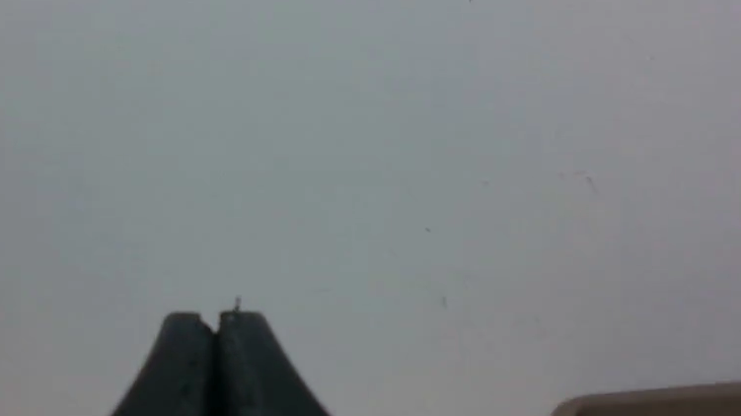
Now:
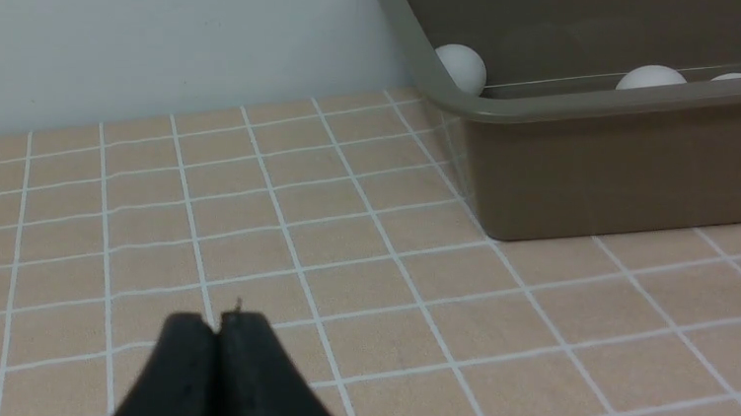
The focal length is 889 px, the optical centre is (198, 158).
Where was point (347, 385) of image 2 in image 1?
out of view
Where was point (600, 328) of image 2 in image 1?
out of view
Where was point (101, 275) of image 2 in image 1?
out of view
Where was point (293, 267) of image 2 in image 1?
out of view
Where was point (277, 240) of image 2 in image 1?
out of view
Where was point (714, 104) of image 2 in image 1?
out of view
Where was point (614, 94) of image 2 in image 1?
out of view
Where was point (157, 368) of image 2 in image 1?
on the gripper
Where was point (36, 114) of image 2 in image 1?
out of view
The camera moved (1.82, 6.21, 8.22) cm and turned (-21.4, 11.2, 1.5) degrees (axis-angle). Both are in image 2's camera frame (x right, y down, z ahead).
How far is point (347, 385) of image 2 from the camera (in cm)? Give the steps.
In image 1: out of view, so can't triangulate
Estimated depth ≈ 35.5 cm
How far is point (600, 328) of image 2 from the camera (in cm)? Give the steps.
In image 1: out of view, so can't triangulate
Estimated depth ≈ 37.0 cm
